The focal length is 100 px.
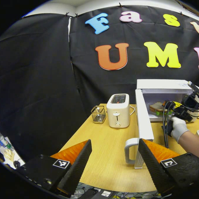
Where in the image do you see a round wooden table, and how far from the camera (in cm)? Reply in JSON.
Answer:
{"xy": [108, 159], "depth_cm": 31.4}

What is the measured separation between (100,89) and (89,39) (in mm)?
574

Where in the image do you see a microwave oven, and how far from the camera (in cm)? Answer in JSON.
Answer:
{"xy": [164, 92], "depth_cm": 37.2}

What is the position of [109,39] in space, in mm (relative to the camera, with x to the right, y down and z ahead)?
(61, -616, 673)

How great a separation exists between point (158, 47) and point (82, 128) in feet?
3.14

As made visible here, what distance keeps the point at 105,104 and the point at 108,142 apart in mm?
453

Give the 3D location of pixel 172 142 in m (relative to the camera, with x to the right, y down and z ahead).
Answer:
(0.336, 0.235, 0.294)

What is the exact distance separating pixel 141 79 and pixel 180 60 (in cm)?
49.7

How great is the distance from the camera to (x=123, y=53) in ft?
2.28

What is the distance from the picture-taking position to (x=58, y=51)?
2.226 feet

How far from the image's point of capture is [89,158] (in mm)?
334

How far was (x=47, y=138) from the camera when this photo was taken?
27.27 inches

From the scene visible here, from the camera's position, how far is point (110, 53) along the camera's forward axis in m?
0.72

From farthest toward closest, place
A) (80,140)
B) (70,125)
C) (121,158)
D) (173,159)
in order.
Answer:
(70,125), (80,140), (121,158), (173,159)

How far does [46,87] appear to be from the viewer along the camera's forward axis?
677 millimetres

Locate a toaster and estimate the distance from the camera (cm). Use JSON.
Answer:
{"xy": [118, 114], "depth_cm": 45.1}

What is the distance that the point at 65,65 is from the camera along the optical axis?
763 millimetres

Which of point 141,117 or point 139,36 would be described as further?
point 139,36

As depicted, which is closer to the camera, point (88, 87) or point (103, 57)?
point (103, 57)

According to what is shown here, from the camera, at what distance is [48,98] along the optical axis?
0.70 m

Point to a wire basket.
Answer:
[98,114]
